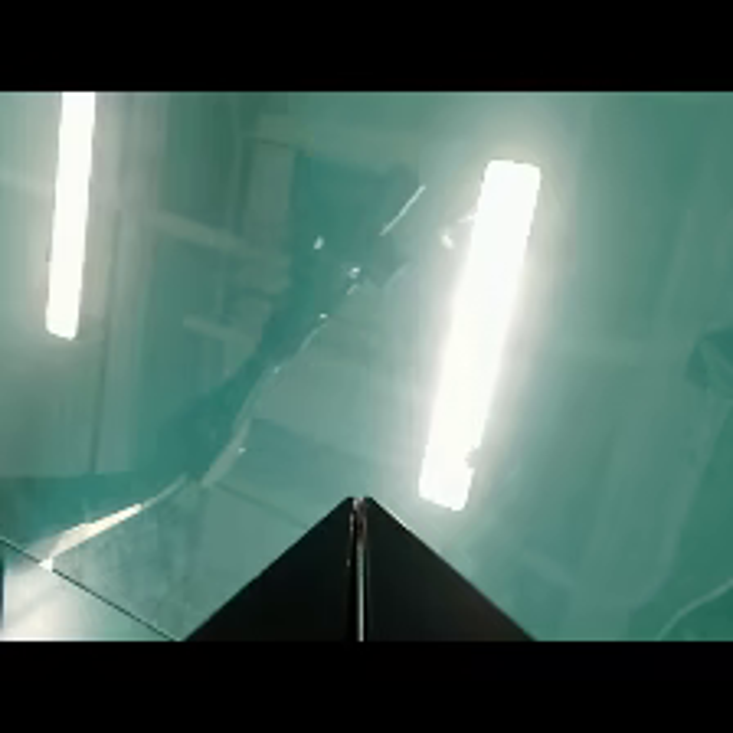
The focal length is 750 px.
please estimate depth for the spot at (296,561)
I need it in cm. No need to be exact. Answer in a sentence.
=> From the viewpoint of this photo, the spot at (296,561) is 13 cm away.
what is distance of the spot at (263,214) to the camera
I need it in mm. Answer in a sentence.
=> The depth of the spot at (263,214) is 438 mm.
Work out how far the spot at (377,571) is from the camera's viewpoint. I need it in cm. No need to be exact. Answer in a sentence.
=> The depth of the spot at (377,571) is 14 cm.
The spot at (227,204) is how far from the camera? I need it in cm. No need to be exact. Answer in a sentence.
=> The range from the camera to the spot at (227,204) is 45 cm.
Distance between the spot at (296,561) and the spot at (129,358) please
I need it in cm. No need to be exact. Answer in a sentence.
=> The vector from the spot at (296,561) to the spot at (129,358) has a length of 40 cm.
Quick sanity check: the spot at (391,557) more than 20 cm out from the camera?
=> No
